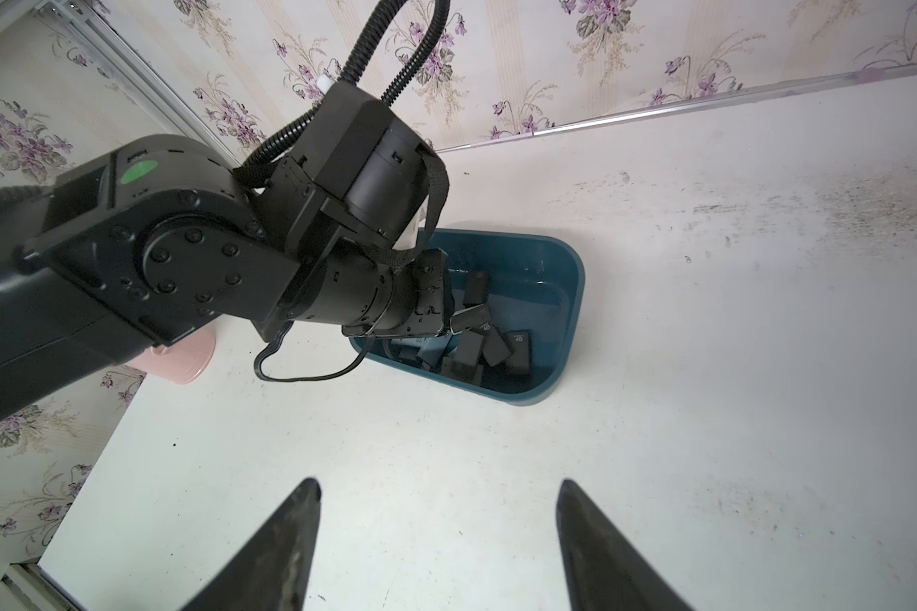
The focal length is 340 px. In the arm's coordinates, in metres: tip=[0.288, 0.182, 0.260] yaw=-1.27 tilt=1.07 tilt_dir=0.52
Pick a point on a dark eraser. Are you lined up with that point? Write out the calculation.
Dark eraser: pixel (466, 319)
Where the gripper would land, going straight down: (543, 524)
Offset right in the picture ≈ -0.048 m
Offset up in the picture ≈ 0.177 m
Picture right, in the arm's axes = (cos(yaw), sin(yaw)) = (cos(-1.27), sin(-1.27)) = (0.296, -0.955)
Picture up, in the arm's axes = (-sin(yaw), cos(yaw)) = (0.955, 0.296)
Move = offset right × picture right + offset up × picture up = -0.048 × (0.296, -0.955) + 0.177 × (0.955, 0.296) = (0.155, 0.098) m
Target = tip + move = (0.288, 0.182) + (0.155, 0.098) = (0.443, 0.280) m
Distance to move = √(0.155² + 0.098²) = 0.183 m
Lined up (within 0.02 m)? 0.183 ≥ 0.02, so no
